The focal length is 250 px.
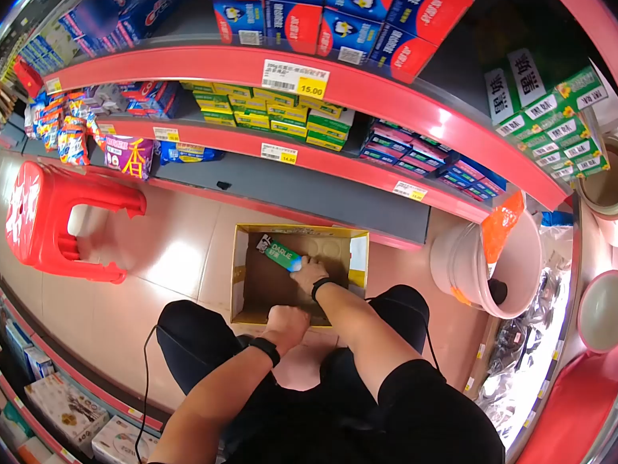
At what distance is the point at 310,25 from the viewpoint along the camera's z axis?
0.457ft

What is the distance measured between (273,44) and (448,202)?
0.408 metres

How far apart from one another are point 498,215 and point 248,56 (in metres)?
0.532

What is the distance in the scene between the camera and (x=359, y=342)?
1.148 ft

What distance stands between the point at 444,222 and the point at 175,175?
87.8 centimetres

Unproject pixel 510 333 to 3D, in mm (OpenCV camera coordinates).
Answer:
(750, 378, 621)

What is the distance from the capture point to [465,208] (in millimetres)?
414

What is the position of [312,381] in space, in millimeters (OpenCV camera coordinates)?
(13, 509, 726)

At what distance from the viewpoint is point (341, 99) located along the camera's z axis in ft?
0.668

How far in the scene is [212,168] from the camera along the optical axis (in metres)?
0.639

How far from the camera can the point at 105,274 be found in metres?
0.678

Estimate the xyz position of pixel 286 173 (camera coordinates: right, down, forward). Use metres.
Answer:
(-0.061, -0.158, 0.652)

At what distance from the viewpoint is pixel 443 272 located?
72.9 centimetres

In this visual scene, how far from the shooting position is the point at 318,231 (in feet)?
2.073

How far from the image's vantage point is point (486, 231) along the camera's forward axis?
43.7cm
